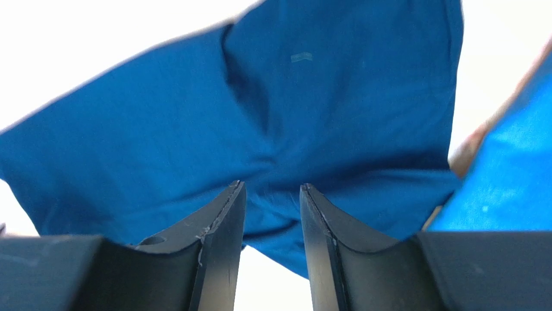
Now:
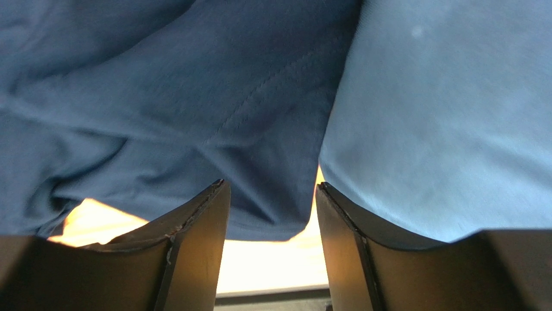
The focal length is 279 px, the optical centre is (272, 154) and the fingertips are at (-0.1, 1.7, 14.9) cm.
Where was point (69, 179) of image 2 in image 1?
[252, 235]
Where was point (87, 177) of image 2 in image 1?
[264, 237]
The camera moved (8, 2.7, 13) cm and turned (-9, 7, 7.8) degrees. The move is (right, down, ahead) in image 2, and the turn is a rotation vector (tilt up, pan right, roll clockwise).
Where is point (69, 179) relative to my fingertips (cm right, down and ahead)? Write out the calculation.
Match in image 1: (252, 235)
Lens distortion: small
With the camera's turn undone = (252, 235) rotated by (9, -7, -7.8) degrees = (227, 194)
Disparity in x = 227 - 69 = 158 px
Pixels from centre = 227 - 272 = -45 px
Depth = (focal length * move right - pixels from centre * move ahead) / disparity = (279 * 8 - (-45) * 13) / 158 = (2232 - (-585)) / 158 = 2817 / 158 = 17.8 cm
Right of the camera = (x - centre x) * depth / focal length = (69 - 272) * 17.8 / 279 = -13.0 cm
Down from the camera = (y - centre y) * depth / focal length = (179 - 154) * 17.8 / 279 = 1.6 cm
Offset = (right, down, depth) - fingertips = (-13.0, 1.6, 17.8) - (-0.1, 1.7, 14.9) = (-12.9, -0.1, 2.9) cm
Between the fingers? no
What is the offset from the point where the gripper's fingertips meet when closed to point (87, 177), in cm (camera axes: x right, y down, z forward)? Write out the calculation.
Match in image 1: (264, 237)
Lens distortion: small
With the camera's turn undone = (264, 237) rotated by (9, -7, -7.8) degrees = (239, 194)
Disparity in x = 239 - 87 = 152 px
Pixels from centre = 239 - 272 = -33 px
Depth = (focal length * move right - pixels from centre * move ahead) / disparity = (279 * 8 - (-33) * 13) / 152 = (2232 - (-429)) / 152 = 2661 / 152 = 17.5 cm
Right of the camera ≈ -11.8 cm
Down from the camera ≈ 1.5 cm
Offset = (right, down, depth) - fingertips = (-11.8, 1.5, 17.5) - (-0.1, 1.7, 14.9) = (-11.7, -0.2, 2.6) cm
Between the fingers? no
